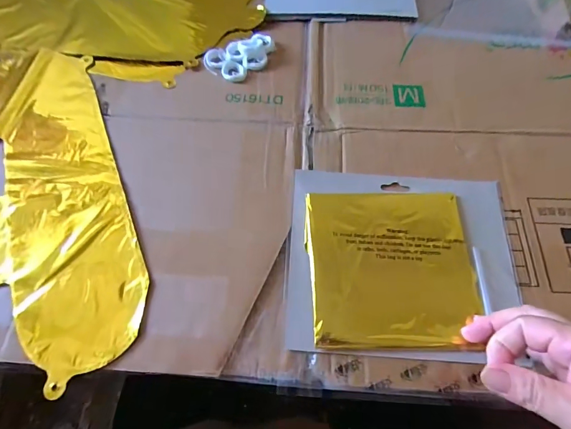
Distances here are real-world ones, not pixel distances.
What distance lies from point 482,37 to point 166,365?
0.507m

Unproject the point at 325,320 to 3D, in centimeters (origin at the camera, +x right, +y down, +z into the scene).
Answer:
(3.2, 8.6, 29.3)

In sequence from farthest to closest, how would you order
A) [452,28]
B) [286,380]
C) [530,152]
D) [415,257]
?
1. [452,28]
2. [530,152]
3. [415,257]
4. [286,380]

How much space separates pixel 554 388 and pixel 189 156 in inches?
13.27

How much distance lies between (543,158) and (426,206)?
12.9 centimetres

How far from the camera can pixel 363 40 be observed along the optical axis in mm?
450

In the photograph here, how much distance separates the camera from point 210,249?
0.325m

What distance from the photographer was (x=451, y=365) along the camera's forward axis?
11.07 inches

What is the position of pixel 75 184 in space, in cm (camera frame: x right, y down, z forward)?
(-20.6, -2.9, 35.5)

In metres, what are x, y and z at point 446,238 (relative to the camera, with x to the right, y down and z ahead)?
(0.142, 0.021, 0.320)

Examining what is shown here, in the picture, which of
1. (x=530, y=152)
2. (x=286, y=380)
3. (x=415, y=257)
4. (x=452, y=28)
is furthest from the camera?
(x=452, y=28)

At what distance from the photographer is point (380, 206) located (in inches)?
13.08

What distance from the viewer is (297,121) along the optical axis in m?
0.390

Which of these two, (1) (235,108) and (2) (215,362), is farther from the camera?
(1) (235,108)

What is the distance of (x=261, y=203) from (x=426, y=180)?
16.1 centimetres

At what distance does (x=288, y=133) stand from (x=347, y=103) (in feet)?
0.252

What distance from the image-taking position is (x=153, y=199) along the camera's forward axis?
1.134ft

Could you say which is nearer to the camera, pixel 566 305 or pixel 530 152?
pixel 566 305

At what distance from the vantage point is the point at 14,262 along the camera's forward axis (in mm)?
321

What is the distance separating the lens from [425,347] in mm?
287

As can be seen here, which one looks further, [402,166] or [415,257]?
[402,166]

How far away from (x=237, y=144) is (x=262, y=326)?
185mm

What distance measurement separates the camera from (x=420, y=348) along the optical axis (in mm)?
287
